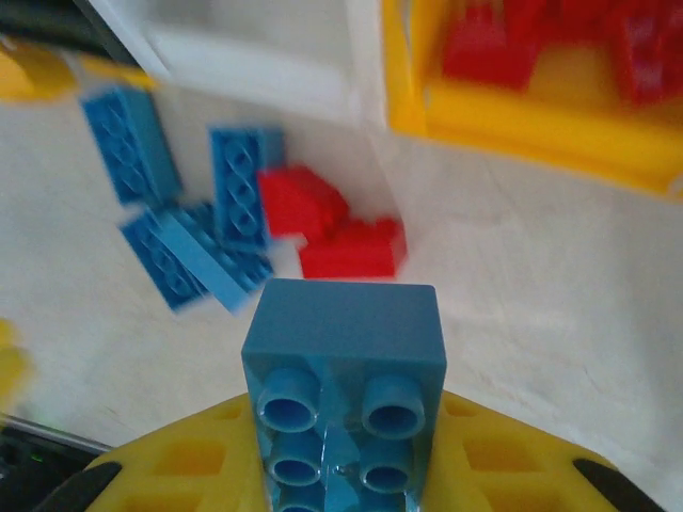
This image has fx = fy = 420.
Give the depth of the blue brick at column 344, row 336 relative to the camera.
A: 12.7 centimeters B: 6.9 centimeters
B
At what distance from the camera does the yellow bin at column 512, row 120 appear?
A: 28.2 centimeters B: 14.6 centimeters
B
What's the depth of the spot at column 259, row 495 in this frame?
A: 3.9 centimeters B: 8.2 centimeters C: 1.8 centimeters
B
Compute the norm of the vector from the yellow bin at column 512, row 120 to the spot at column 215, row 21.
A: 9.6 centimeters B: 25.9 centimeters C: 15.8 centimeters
C
